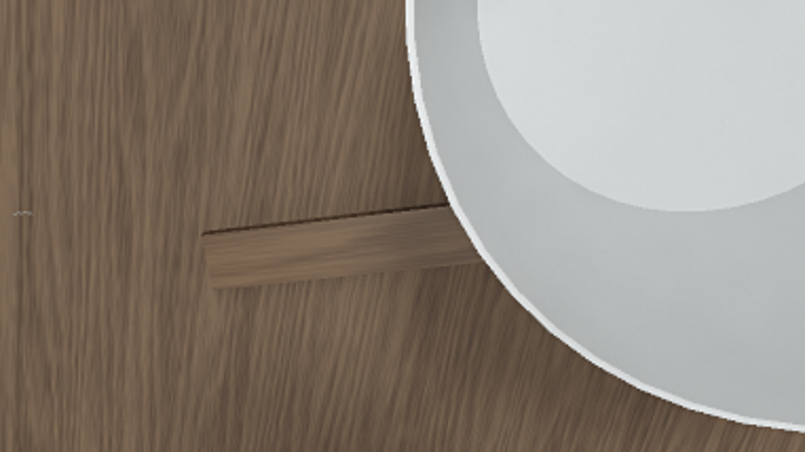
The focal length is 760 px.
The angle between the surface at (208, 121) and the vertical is 90°.
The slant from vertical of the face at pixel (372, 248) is 90°.
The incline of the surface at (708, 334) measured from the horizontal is 85°.
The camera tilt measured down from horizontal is 73°.
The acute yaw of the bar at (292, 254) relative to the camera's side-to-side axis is 8°.
